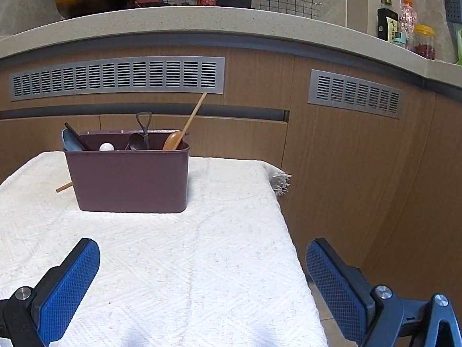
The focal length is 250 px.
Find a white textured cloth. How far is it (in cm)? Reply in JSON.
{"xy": [198, 308], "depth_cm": 22.2}
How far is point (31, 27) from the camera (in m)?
0.720
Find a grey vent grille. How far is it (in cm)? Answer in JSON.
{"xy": [335, 90], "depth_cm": 48.5}
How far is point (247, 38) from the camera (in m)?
0.454
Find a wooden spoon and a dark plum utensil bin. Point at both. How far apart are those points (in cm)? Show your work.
Wooden spoon: pixel (174, 139), depth ≈ 38.0 cm
Dark plum utensil bin: pixel (118, 180), depth ≈ 33.9 cm
Offset in the image plane ≈ 9.8 cm
Depth offset = 38.0 − 33.9 = 4.1 cm
Total distance = √(offset in the image plane² + depth offset²) = √(9.8² + 4.1²) = 10.6 cm
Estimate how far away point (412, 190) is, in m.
0.510
